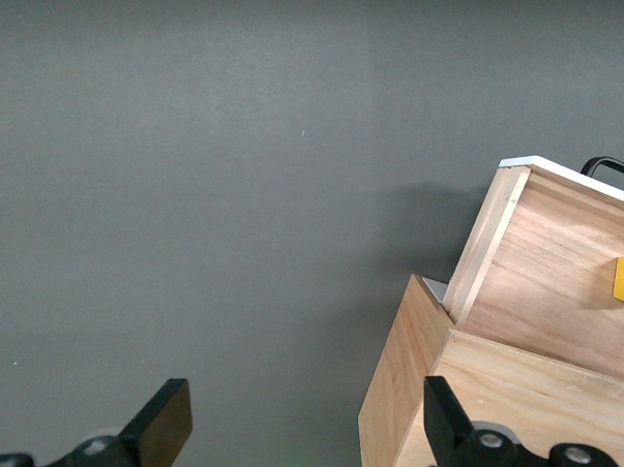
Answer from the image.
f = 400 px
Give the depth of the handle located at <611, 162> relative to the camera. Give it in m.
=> 0.43
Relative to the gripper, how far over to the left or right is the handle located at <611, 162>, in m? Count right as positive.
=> +0.31
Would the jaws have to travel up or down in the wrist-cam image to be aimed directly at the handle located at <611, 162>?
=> up
